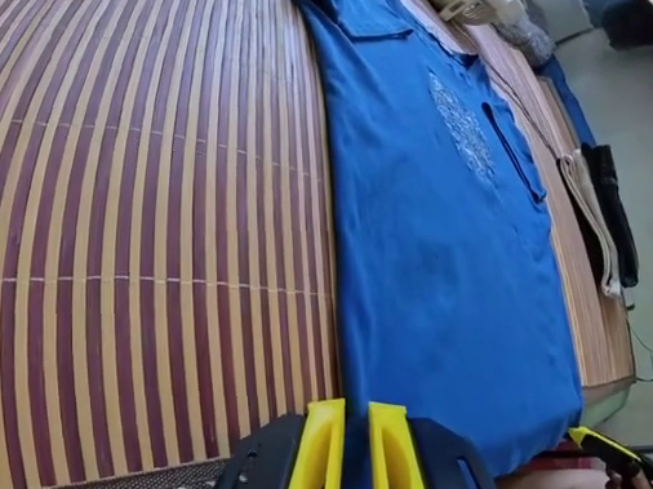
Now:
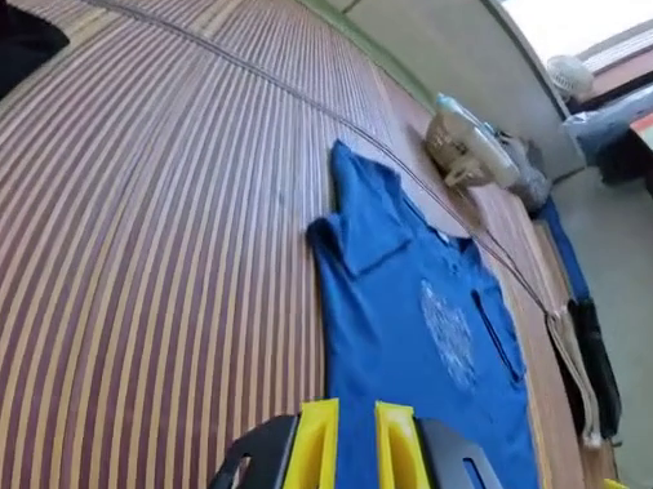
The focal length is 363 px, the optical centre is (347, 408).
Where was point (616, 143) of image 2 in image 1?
[624, 6]
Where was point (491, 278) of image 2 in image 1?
[500, 100]
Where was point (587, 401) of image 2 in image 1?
[606, 248]
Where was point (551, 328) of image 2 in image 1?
[564, 172]
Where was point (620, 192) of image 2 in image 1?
[629, 57]
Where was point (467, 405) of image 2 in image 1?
[490, 204]
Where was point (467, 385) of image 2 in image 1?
[489, 184]
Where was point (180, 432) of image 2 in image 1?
[140, 141]
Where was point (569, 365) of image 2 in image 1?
[585, 210]
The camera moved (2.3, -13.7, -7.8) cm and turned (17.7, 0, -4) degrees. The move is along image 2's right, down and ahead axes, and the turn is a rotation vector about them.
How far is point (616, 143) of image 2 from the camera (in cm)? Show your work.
Match in image 1: (624, 6)
Lens distortion: too large to triangulate
Depth by eye ≈ 150.0 cm
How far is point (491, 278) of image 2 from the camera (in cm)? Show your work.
Match in image 1: (500, 100)
Lens distortion: too large to triangulate
Depth by eye ≈ 94.5 cm
